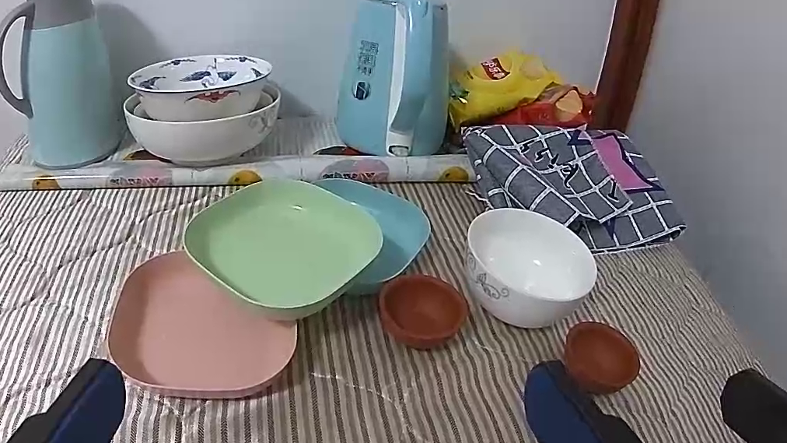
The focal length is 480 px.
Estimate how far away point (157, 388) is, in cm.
29.5
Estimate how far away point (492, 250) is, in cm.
42.6
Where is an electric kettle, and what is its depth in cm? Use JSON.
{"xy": [392, 92], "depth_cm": 53.8}
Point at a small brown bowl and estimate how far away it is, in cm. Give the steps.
Pixel: (421, 310)
Opposite edges: (384, 286), (455, 333)
Size in the image = √((455 − 384)² + (333 − 286)²) = 85 px
True size ≈ 7.0 cm
Depth = focal length × true size ÷ size in the image = 480 × 7.0 ÷ 85 = 39.5 cm
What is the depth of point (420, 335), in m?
0.349
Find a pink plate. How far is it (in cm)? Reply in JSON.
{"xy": [180, 338], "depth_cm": 35.6}
